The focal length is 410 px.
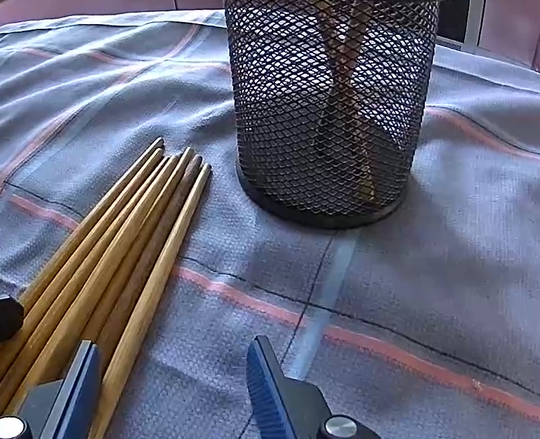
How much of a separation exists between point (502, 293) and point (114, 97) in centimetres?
22.8

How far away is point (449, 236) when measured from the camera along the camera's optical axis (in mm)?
162

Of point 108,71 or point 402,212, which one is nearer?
point 402,212

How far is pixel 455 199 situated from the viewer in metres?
0.177

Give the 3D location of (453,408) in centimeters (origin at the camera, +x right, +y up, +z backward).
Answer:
(6.2, -5.7, -11.2)

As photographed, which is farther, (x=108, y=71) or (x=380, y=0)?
(x=108, y=71)

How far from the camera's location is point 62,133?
0.209 metres

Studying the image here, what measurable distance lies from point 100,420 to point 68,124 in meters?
0.174

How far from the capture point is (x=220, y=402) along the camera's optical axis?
0.378 feet

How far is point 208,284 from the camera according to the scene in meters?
0.145

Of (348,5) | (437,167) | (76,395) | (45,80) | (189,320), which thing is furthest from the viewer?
(45,80)

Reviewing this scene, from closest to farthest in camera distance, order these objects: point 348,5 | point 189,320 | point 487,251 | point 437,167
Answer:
point 348,5 < point 189,320 < point 487,251 < point 437,167

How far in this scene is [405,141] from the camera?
0.148m

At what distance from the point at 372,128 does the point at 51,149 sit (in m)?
0.166

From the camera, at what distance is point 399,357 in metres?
0.125

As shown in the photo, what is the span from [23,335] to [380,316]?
0.123 metres

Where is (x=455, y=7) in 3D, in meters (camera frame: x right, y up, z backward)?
(1.035, 1.095, -1.808)

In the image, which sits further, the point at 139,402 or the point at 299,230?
the point at 299,230

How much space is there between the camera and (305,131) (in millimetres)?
139

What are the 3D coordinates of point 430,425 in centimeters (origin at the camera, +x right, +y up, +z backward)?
(5.3, -6.0, -10.9)

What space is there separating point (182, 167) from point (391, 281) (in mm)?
102

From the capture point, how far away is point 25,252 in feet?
0.501
